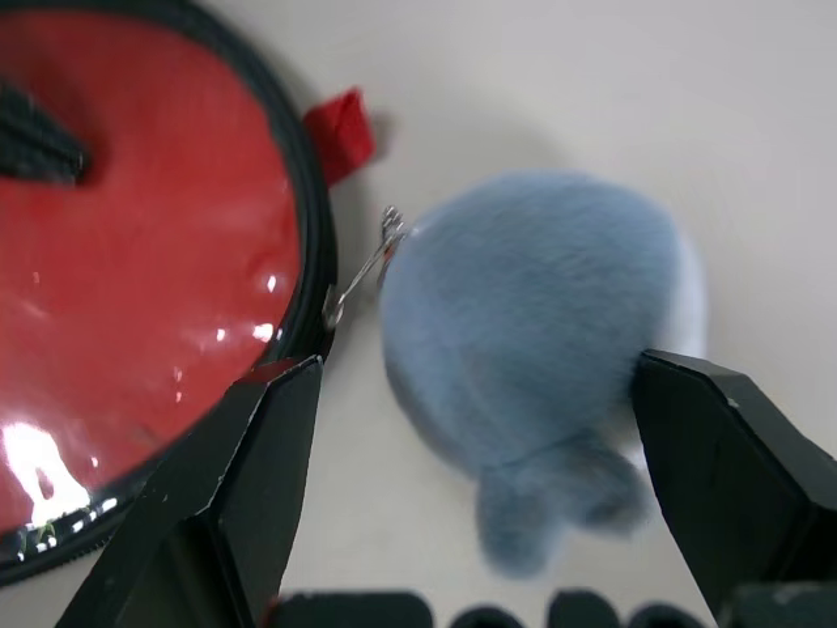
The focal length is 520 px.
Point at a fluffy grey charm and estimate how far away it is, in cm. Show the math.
Location: (549, 339)
Endpoints: (477, 187), (640, 518)
Size in the image = sqrt((640 - 477)^2 + (518 - 187)^2) = 369 px
Actual size ≈ 6.9 cm
Distance = focal length * actual size / size in the image = 520 * 6.9 / 369 = 9.7 cm
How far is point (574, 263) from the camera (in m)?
0.095
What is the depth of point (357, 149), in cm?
16.9
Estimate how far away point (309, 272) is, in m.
0.146
